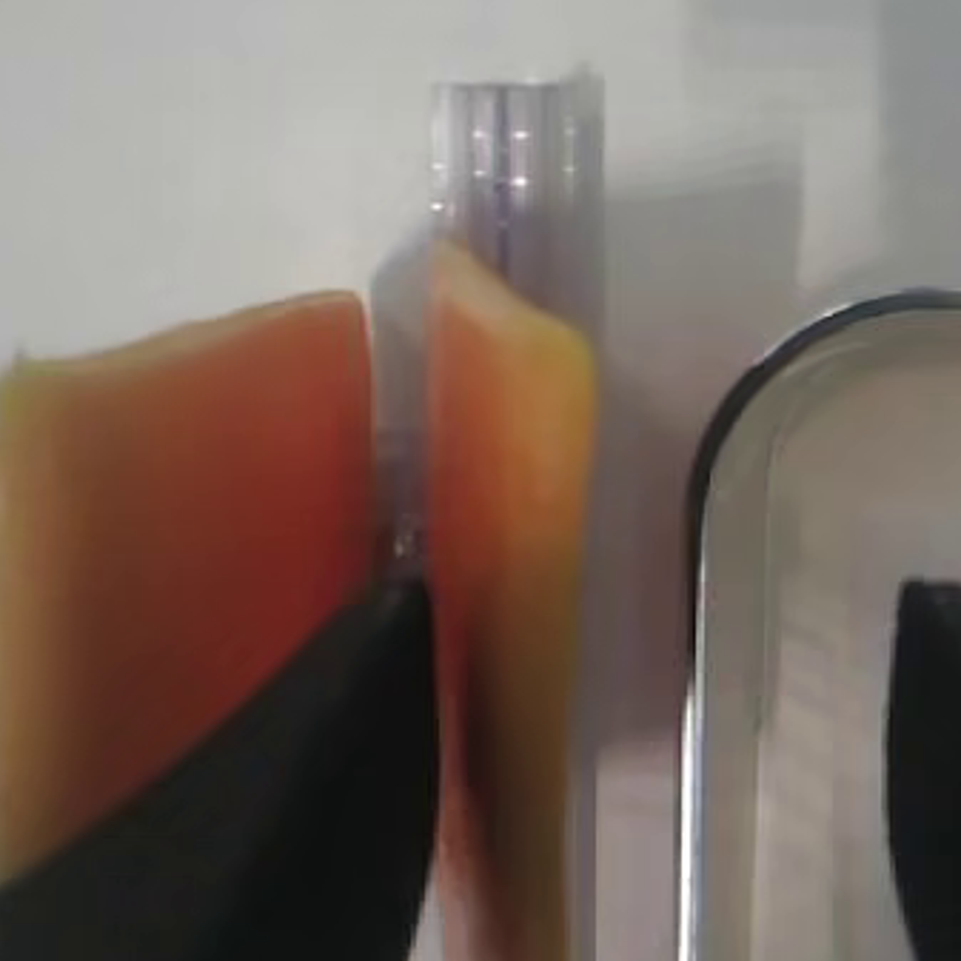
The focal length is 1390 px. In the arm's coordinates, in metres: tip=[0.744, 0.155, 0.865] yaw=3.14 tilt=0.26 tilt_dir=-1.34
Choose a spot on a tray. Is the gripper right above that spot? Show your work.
Tray: at (722, 443)
Spot straight below the gripper: (690, 455)
Gap right in the image ~ 0.004 m
Gap up in the image ~ 0.002 m
Image right, in the arm's axes = (cos(yaw), sin(yaw)) = (cos(3.14), sin(3.14)) = (-1.000, 0.002)
Image up, in the arm's axes = (-sin(yaw), cos(yaw)) = (-0.002, -1.000)
Move = gap right * image right + gap up * image up = 0.004 * (-1.000, 0.002) + 0.002 * (-0.002, -1.000) = (-0.004, -0.002) m
New position = tip + move = (0.744, 0.155) + (-0.004, -0.002) = (0.740, 0.153) m
Distance to move = sqrt((-0.004)**2 + (-0.002)**2) = 0.004 m
Lined up (within 0.02 m)? 0.004 < 0.02, so yes
